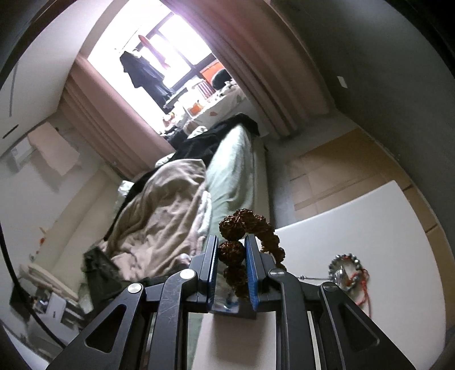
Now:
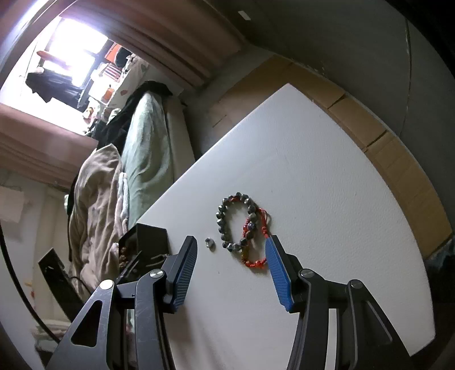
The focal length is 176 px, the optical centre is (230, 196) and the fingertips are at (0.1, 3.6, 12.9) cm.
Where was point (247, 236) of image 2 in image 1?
[352, 286]
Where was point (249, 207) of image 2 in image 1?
[358, 266]
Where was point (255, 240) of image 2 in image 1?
[355, 289]
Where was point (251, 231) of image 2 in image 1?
[355, 283]
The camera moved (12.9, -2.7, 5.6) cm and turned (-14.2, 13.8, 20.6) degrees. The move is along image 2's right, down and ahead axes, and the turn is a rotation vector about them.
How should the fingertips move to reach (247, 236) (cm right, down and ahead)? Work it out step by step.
In image 1: (352, 286)
Lens distortion: too large to triangulate
Estimated depth: about 18.3 cm
Right of the camera = (x - centre x) * depth / focal length = (247 - 230) * 18.3 / 176 = 1.8 cm
Down from the camera = (y - centre y) * depth / focal length = (236 - 196) * 18.3 / 176 = 4.2 cm
Offset = (right, down, depth) - fingertips = (1.8, 4.2, 18.3) - (0.1, 3.6, 12.9) = (1.7, 0.6, 5.4) cm
Between the fingers? no
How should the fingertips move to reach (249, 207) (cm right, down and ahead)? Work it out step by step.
In image 1: (358, 266)
Lens distortion: too large to triangulate
Estimated depth: about 19.0 cm
Right of the camera = (x - centre x) * depth / focal length = (249 - 230) * 19.0 / 176 = 2.1 cm
Down from the camera = (y - centre y) * depth / focal length = (207 - 196) * 19.0 / 176 = 1.2 cm
Offset = (right, down, depth) - fingertips = (2.1, 1.2, 19.0) - (0.1, 3.6, 12.9) = (2.0, -2.4, 6.1) cm
Between the fingers? no
